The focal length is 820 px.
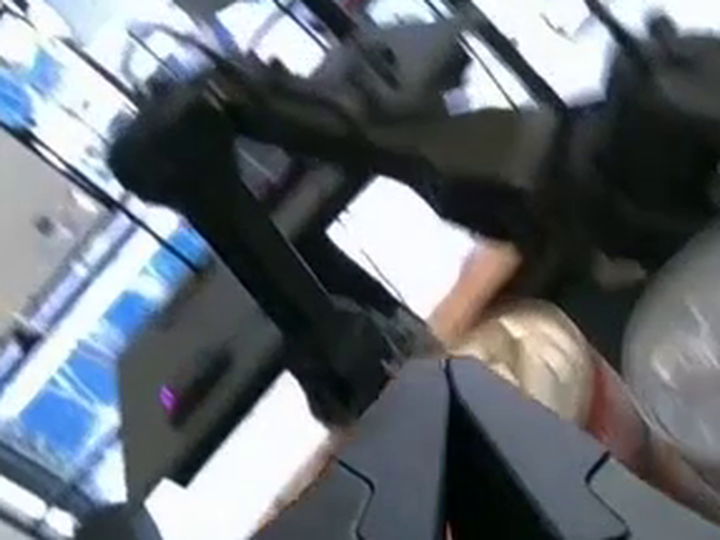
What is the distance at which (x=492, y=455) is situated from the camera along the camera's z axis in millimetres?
78

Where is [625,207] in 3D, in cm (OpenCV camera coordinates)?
(12.9, -3.0, 39.2)

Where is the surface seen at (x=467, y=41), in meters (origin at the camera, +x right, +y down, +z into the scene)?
(0.140, -0.296, 1.048)

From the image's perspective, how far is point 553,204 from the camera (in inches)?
16.00

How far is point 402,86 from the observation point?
1.039 m

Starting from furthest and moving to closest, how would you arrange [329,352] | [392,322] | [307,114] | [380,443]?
1. [392,322]
2. [329,352]
3. [307,114]
4. [380,443]

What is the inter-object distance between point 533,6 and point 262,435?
84.47 inches

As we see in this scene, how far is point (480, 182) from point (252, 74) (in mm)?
155

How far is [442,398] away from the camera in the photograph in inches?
3.52

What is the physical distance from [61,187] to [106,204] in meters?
0.164

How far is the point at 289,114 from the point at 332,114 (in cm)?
2.6

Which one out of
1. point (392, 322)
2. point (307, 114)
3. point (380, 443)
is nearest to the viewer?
point (380, 443)

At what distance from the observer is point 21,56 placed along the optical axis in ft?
9.645

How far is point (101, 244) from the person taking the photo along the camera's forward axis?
295.5 centimetres

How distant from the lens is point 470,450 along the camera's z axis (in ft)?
0.285

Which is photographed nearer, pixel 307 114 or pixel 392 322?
pixel 307 114

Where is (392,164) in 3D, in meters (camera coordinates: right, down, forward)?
(0.018, -0.058, 0.450)

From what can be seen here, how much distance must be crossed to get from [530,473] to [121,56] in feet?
10.262

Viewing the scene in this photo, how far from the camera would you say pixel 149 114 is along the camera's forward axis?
50.7 cm

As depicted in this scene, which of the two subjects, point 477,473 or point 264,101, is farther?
point 264,101

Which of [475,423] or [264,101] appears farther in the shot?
[264,101]

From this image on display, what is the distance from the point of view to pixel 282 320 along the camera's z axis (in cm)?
66.2

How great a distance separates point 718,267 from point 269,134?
12.07 inches
